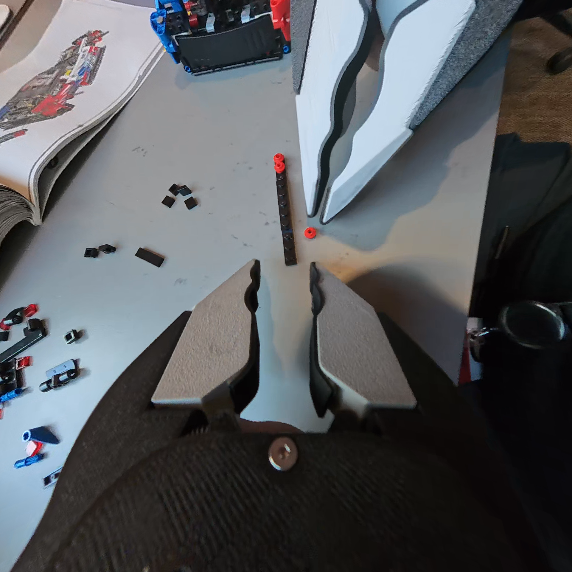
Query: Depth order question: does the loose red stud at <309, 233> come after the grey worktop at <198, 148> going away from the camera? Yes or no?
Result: no
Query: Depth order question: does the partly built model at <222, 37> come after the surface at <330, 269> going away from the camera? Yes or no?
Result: yes
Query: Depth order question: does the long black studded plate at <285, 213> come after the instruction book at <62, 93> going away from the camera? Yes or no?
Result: no
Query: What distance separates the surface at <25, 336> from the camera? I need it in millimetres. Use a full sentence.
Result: The range from the camera to the surface at <25, 336> is 192 millimetres.
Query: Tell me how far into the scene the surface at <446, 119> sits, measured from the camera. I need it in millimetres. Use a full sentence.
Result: From the viewpoint of this photo, the surface at <446, 119> is 167 millimetres away.
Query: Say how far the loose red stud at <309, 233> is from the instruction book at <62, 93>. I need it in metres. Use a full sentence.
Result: Measured point to point, the loose red stud at <309, 233> and the instruction book at <62, 93> are 0.313 metres apart.
